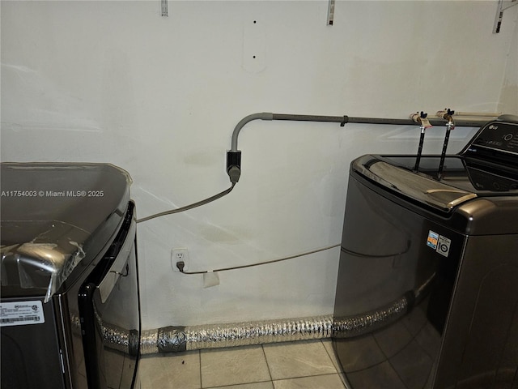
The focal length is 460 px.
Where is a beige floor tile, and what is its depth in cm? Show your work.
Position in the image: (298, 359)
Edges: (266, 358), (330, 360)
Size in the image = √((330 − 266)² + (360 − 358)²) = 64 px
Physical size ≈ 32.1 cm
Distance from the camera = focal length × physical size / size in the image = 460 × 32.1 / 64 = 230.7 cm
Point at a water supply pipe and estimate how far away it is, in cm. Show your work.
Position in the image: (447, 137)
Edges: (439, 179), (448, 108)
Size in the image = √((448 − 439)² + (179 − 108)²) = 72 px
Physical size ≈ 32.7 cm
Distance from the camera = focal length × physical size / size in the image = 460 × 32.7 / 72 = 208.9 cm
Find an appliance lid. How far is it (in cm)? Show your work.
Position in the image: (412, 183)
Edges: (354, 162), (473, 198)
Size in the image = √((473 − 354)² + (198 − 162)²) = 124 px
Physical size ≈ 45.3 cm
Distance from the camera = focal length × physical size / size in the image = 460 × 45.3 / 124 = 168.0 cm
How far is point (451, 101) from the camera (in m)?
2.24
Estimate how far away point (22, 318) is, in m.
1.15
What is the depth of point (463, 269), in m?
1.49
